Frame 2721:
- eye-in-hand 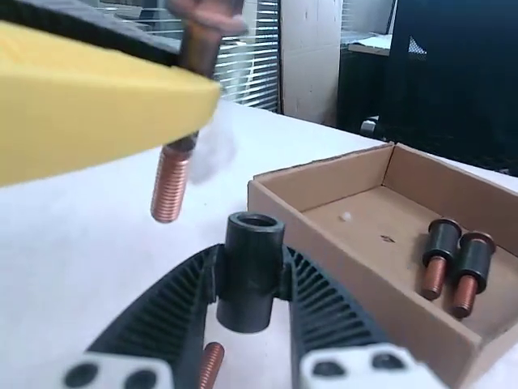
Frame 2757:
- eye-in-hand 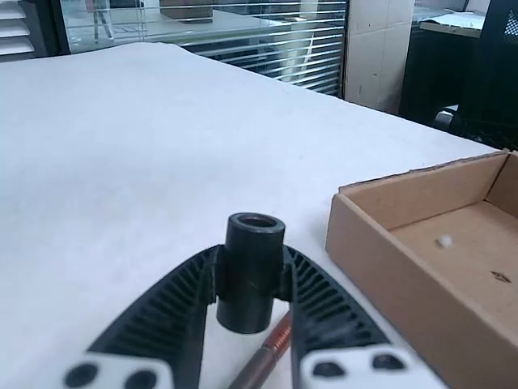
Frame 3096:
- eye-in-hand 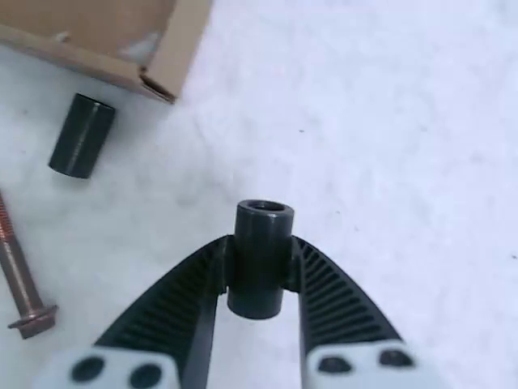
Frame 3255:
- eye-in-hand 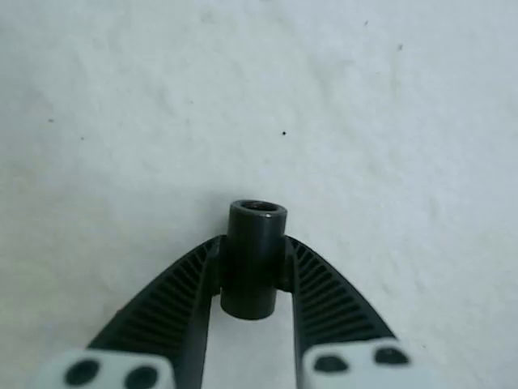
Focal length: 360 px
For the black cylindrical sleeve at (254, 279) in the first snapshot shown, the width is 0.7 inches.
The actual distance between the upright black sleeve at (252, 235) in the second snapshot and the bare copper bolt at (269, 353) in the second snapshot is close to 2.4 inches.
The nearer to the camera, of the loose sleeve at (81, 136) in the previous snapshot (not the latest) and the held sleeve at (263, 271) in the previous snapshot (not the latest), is the held sleeve.
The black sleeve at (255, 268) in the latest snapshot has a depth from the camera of 4.5 inches.
